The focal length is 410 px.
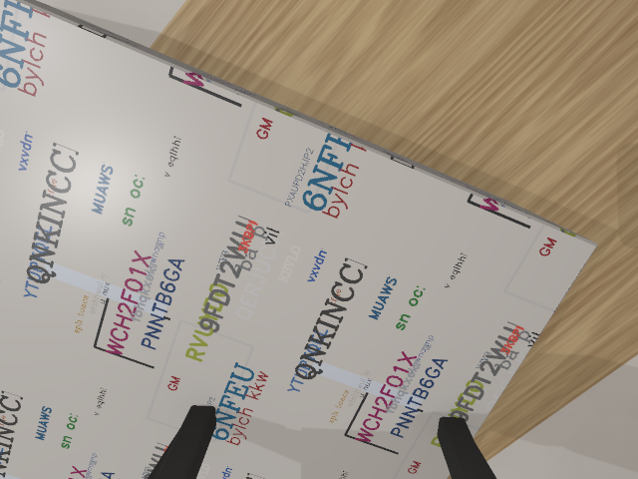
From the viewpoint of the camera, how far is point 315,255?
12.3 cm

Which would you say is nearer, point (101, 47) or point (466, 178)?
point (101, 47)

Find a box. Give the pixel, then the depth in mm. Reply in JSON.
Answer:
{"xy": [238, 274], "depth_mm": 125}

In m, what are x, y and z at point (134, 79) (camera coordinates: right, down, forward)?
(-0.049, -0.043, 0.110)

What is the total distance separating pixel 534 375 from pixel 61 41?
0.23 m

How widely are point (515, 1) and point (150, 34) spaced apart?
144 millimetres

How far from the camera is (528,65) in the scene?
16.4 centimetres

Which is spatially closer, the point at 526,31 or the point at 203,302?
the point at 203,302

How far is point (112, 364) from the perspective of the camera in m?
0.14

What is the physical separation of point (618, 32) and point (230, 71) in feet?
0.50

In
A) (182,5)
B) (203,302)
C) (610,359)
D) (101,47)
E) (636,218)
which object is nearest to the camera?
(101,47)

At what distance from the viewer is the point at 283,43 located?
0.16 m

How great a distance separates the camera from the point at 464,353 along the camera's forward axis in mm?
132

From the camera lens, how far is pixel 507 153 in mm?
175

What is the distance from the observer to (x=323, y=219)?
12.0cm

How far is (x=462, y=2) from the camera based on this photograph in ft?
0.52

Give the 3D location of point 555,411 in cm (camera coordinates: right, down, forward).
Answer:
(12.2, 8.9, 21.2)

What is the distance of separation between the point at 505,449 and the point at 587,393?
0.05 m
